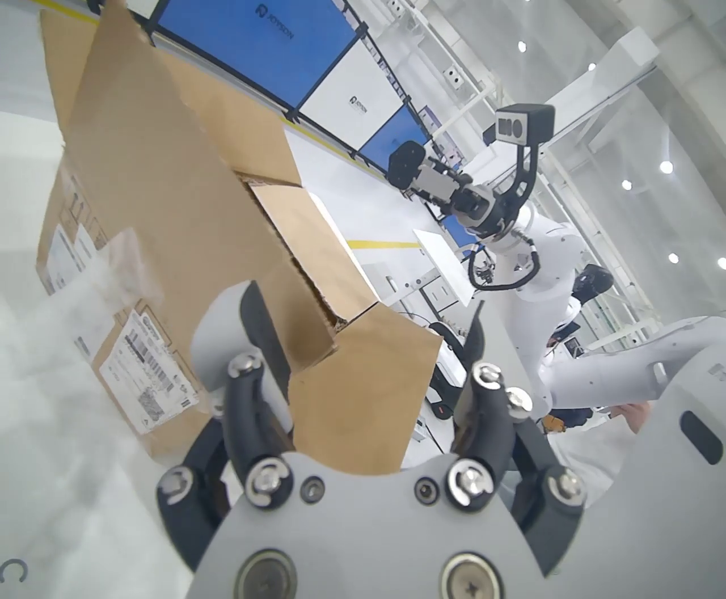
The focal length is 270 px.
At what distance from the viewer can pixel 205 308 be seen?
0.521ft

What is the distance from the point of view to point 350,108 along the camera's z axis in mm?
3158

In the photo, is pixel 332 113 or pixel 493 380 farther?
pixel 332 113

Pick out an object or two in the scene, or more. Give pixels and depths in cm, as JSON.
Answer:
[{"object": "shipping labels", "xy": [144, 362], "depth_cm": 20.3}]

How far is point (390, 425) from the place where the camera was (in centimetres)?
22.9

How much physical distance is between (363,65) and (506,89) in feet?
12.69

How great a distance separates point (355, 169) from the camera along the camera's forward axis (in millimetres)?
3898

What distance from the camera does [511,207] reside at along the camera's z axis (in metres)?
0.33

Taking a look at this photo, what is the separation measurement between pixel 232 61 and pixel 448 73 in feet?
15.24

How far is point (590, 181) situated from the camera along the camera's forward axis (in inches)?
207.19

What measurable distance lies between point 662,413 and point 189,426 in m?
0.48

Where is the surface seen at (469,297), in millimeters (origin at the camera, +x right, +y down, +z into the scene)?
(671, -11, 1844)

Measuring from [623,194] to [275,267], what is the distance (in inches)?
290.96

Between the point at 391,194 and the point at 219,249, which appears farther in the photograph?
the point at 391,194

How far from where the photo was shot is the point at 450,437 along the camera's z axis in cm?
201.2

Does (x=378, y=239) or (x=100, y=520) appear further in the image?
(x=378, y=239)

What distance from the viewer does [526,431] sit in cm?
7.6

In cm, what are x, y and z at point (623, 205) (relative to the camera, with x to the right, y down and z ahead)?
(504.4, -188.7, 511.2)
